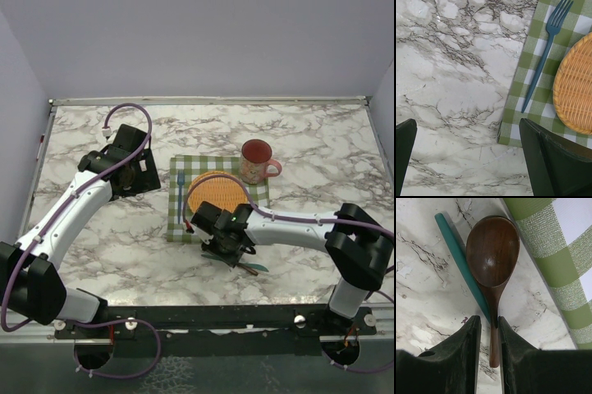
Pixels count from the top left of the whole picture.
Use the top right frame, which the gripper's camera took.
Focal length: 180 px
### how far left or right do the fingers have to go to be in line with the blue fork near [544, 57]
right by 11.1 centimeters

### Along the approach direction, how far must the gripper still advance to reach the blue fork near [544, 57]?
~14.2 centimeters

